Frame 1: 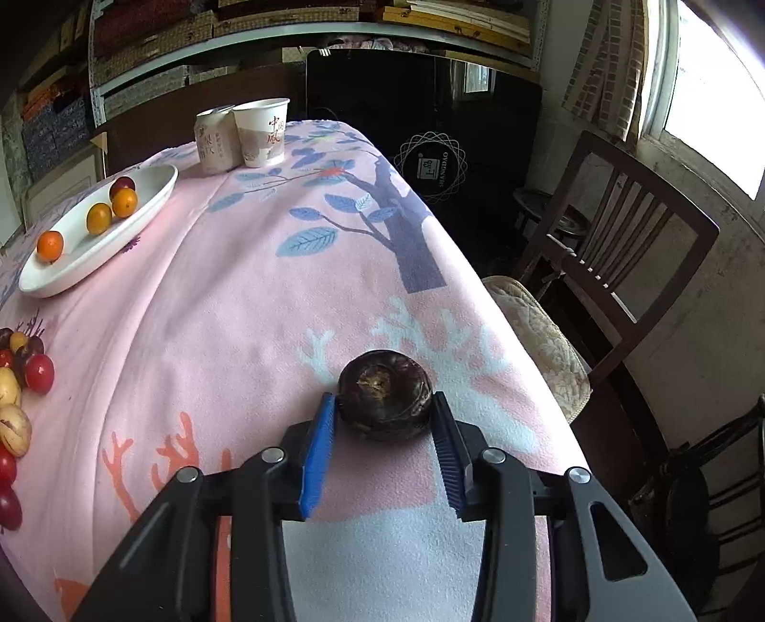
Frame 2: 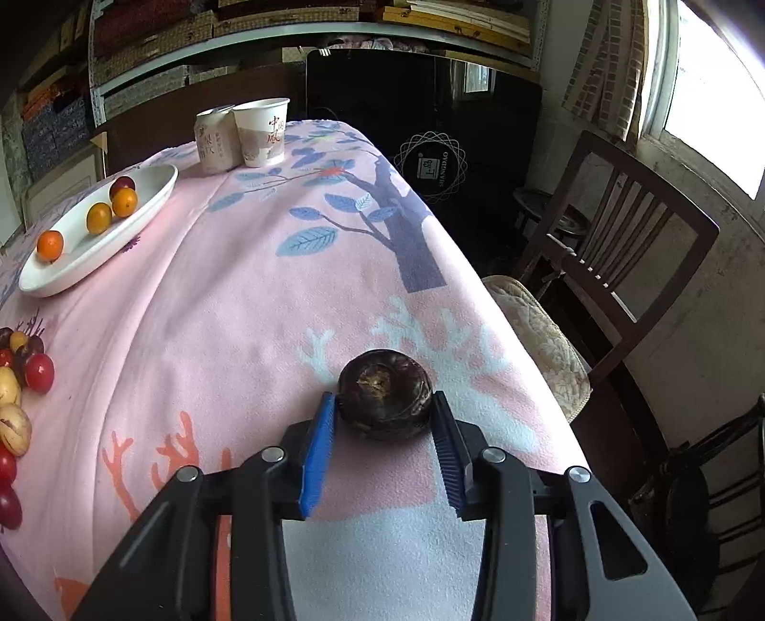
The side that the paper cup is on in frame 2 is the left.
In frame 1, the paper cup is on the left.
